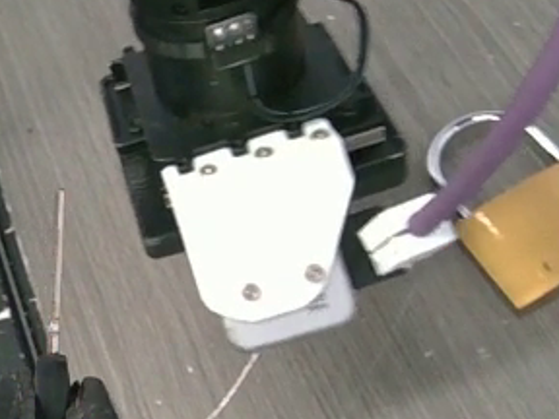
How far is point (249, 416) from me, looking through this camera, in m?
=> 0.411 meters
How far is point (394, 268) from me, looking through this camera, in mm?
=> 270 millimeters
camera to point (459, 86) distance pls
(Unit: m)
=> 0.474 meters
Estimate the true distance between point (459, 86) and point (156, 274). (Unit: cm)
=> 18.3 centimeters
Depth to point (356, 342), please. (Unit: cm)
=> 42.0 centimeters
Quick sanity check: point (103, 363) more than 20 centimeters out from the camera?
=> yes
